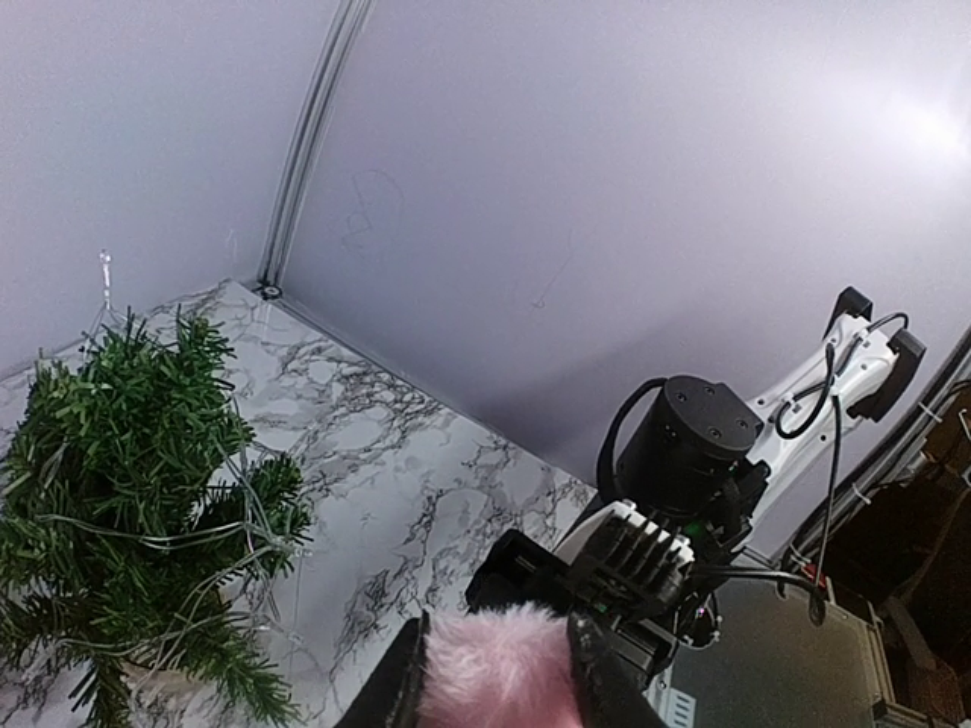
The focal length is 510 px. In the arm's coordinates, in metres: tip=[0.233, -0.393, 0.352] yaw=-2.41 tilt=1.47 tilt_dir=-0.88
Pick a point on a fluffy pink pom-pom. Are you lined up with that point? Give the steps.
Fluffy pink pom-pom: pixel (496, 668)
Going straight down, the gripper lands at: (500, 640)
Error right in the picture: about -0.006 m
Error up in the picture: about -0.014 m
Picture right, in the arm's axes = (cos(yaw), sin(yaw)) = (cos(-2.41), sin(-2.41)) = (-0.744, -0.668)
Picture up, in the arm's axes = (-sin(yaw), cos(yaw)) = (0.668, -0.744)
Move = error right * picture right + error up * picture up = -0.006 * (-0.744, -0.668) + (-0.014) * (0.668, -0.744) = (-0.005, 0.014) m
Target = tip + move = (0.233, -0.393) + (-0.005, 0.014) = (0.228, -0.379) m
Length of the move = sqrt((-0.005)^2 + 0.014^2) = 0.015 m
Lined up (within 0.02 m)? 0.015 < 0.02, so yes
